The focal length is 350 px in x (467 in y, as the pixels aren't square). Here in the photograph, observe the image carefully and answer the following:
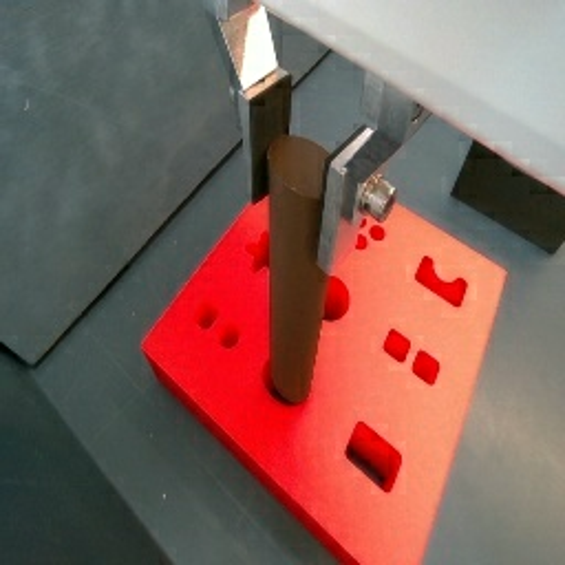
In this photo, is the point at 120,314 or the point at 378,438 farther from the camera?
the point at 120,314

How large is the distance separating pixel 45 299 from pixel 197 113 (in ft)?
0.738

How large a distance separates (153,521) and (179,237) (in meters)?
0.218

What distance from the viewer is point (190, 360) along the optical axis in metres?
0.273

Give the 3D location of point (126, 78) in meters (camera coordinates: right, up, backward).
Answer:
(-0.157, 0.164, -0.362)

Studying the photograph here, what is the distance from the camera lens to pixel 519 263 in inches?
14.77

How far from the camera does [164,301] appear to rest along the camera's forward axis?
1.165 feet

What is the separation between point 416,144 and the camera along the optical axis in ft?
1.512

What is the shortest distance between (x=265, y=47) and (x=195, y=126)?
306mm

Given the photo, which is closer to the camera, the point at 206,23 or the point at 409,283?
the point at 409,283

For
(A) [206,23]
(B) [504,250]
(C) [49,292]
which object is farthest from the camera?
(A) [206,23]

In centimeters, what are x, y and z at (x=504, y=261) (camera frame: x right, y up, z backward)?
(25.1, 1.9, -37.7)

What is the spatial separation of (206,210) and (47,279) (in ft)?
0.558

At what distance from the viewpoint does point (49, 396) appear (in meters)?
0.312

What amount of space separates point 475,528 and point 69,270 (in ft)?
1.289

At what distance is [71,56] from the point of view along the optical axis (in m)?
0.331

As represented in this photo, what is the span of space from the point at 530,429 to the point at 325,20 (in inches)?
13.21

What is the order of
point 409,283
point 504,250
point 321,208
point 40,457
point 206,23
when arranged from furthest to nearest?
point 206,23 → point 504,250 → point 409,283 → point 40,457 → point 321,208

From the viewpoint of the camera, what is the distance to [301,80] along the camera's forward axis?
1.724 feet

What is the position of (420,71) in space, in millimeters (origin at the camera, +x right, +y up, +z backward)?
(28, 31, -67)

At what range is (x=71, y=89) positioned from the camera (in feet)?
1.087

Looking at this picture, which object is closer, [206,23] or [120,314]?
[120,314]

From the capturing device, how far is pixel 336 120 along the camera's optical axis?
484 mm
